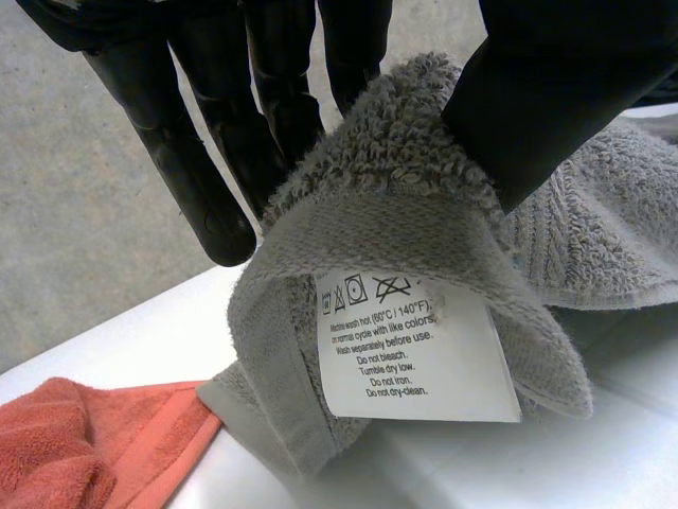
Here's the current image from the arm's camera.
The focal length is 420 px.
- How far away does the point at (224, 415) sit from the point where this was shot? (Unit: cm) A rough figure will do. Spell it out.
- twenty-nine centimetres
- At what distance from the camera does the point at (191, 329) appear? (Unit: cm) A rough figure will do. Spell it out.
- forty-eight centimetres
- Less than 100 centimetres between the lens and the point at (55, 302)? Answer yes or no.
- yes
